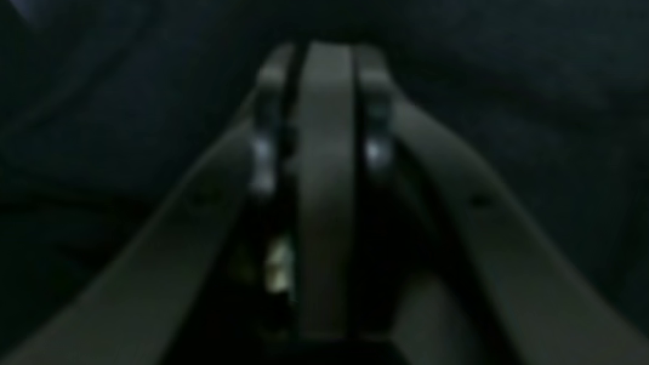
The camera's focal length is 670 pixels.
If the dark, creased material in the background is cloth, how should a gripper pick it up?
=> Pinch a fold and lift gently.
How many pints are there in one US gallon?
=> Eight pints
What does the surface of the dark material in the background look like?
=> It looks soft and slightly uneven, with faint creases like fabric.
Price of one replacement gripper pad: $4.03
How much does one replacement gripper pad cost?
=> One replacement gripper pad costs $4.03.
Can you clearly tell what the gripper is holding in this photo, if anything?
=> No, the view is too dark and blurry to tell whether the gripper is holding anything.
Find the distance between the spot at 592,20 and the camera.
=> 168 mm
